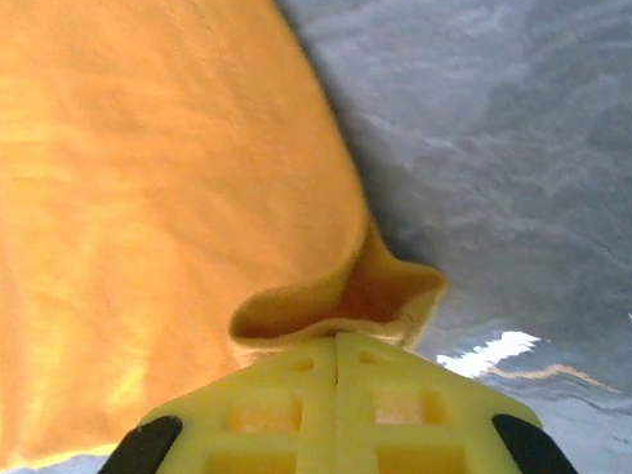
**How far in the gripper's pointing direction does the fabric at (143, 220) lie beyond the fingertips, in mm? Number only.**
43

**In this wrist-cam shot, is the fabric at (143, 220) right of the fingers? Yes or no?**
No.

